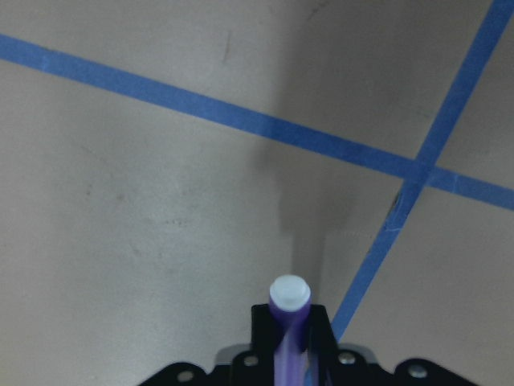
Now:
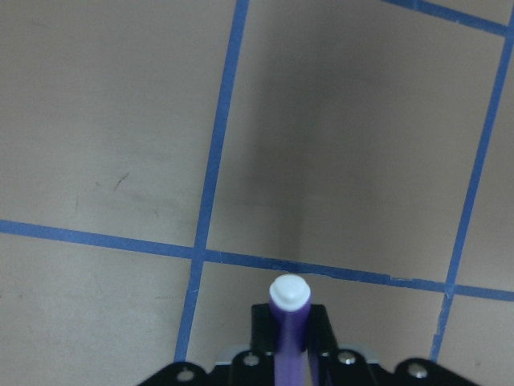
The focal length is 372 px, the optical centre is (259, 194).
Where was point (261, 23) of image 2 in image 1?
out of view
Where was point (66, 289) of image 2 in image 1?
[191, 198]
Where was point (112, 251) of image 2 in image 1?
[275, 146]
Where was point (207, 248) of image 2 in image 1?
[437, 164]
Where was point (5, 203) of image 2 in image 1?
[96, 29]
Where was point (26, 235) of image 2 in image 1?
[132, 96]
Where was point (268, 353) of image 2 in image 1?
on the gripper
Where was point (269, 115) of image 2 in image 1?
out of view
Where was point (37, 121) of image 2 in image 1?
out of view
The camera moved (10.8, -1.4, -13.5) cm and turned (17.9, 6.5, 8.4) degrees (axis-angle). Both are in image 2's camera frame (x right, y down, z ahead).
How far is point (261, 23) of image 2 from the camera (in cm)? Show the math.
Same point in image 1: out of view, so can't triangulate
Depth ≈ 29.9 cm
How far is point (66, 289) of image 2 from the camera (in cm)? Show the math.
Same point in image 1: (191, 198)
Lens distortion: small
Corrected for the turn = (191, 198) rotated by (-17.9, -6.5, -8.4) degrees = (151, 335)
Shift in x = 151 - 66 = 85 px
Pixels from centre = 151 - 259 = -108 px
Depth = (focal length · move right - pixels from centre · move ahead) / shift = (372 · 10.8 - (-108) · (-13.5)) / 85 = (4017.6 - 1458) / 85 = 2559.6 / 85 = 30.1 cm
